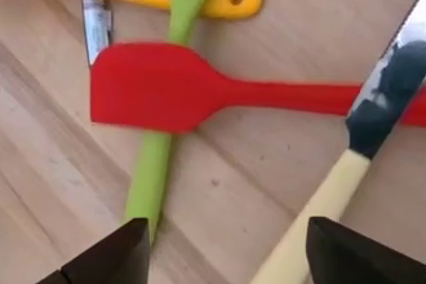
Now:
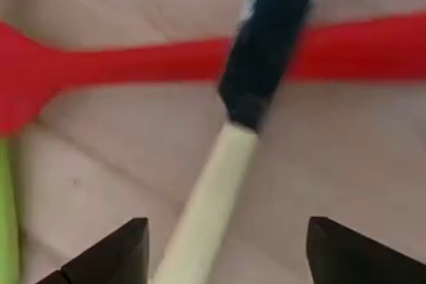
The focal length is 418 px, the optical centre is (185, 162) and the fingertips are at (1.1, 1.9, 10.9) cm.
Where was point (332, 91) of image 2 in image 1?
out of view
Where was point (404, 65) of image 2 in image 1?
out of view
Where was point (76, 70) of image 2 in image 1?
[240, 94]
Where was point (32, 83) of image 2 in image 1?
[207, 99]
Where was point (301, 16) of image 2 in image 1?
[422, 76]
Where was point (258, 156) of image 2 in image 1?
[368, 181]
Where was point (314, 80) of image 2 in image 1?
out of view
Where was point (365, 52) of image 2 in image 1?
out of view
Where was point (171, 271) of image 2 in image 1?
[273, 269]
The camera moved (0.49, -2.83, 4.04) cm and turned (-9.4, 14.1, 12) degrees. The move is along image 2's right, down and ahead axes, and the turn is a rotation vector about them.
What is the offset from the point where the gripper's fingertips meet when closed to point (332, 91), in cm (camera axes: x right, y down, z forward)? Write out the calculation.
Same point in image 1: out of view, so can't triangulate
Depth ≈ 12.5 cm
Right of the camera = (x - centre x) * depth / focal length = (332 - 185) * 12.5 / 418 = 4.4 cm
Down from the camera = (y - centre y) * depth / focal length = (91 - 162) * 12.5 / 418 = -2.1 cm
Offset = (right, down, depth) - fingertips = (4.4, -2.1, 12.5) - (1.1, 1.9, 10.9) = (3.3, -4.0, 1.6) cm
Would the fingertips close on that exact spot? no
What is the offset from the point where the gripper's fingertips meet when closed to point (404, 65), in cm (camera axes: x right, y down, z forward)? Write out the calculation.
Same point in image 1: out of view, so can't triangulate
Depth ≈ 11.2 cm
Right of the camera = (x - centre x) * depth / focal length = (404 - 185) * 11.2 / 418 = 5.9 cm
Down from the camera = (y - centre y) * depth / focal length = (65 - 162) * 11.2 / 418 = -2.6 cm
Offset = (right, down, depth) - fingertips = (5.9, -2.6, 11.2) - (1.1, 1.9, 10.9) = (4.8, -4.5, 0.3) cm
Would the fingertips close on that exact spot? no
